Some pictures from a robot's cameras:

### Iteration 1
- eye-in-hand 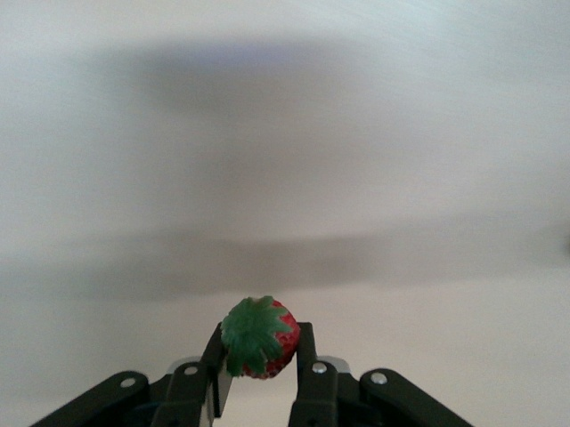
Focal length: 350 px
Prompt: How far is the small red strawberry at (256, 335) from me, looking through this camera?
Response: 136 mm.

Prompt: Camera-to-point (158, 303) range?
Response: 234 mm.

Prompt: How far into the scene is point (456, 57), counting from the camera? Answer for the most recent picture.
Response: Point (456, 57) sits about 155 mm away.


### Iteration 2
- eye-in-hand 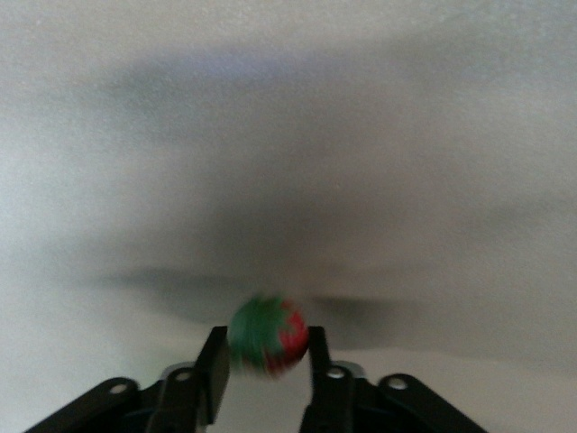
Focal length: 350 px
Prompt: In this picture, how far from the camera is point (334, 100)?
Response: About 112 mm from the camera.

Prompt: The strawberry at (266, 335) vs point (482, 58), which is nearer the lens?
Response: It looks like point (482, 58) is nearer.


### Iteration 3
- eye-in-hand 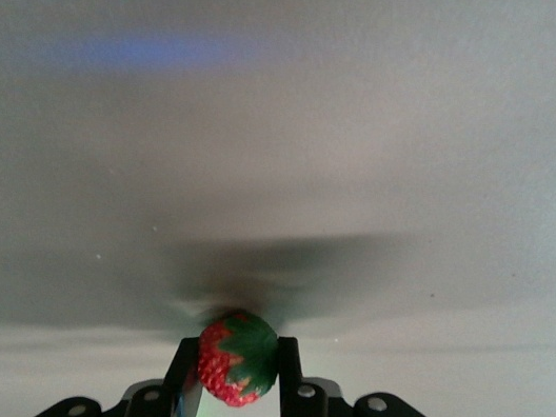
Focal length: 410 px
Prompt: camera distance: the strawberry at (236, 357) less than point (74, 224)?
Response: No

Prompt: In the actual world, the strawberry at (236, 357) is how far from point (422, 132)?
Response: approx 94 mm

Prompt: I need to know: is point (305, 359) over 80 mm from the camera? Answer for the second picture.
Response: Yes

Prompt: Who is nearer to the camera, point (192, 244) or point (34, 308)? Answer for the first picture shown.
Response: Pretty sure it's point (192, 244).

